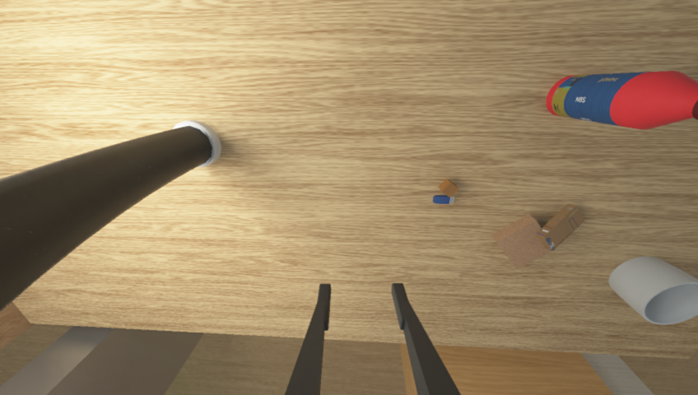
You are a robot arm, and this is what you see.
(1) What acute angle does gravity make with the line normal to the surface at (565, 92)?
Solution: 90°
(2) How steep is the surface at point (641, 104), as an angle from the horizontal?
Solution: 65°
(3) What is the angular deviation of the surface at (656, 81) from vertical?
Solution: 25°
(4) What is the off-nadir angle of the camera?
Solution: 25°
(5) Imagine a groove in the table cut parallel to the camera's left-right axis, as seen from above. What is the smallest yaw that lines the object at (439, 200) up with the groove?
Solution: 0°
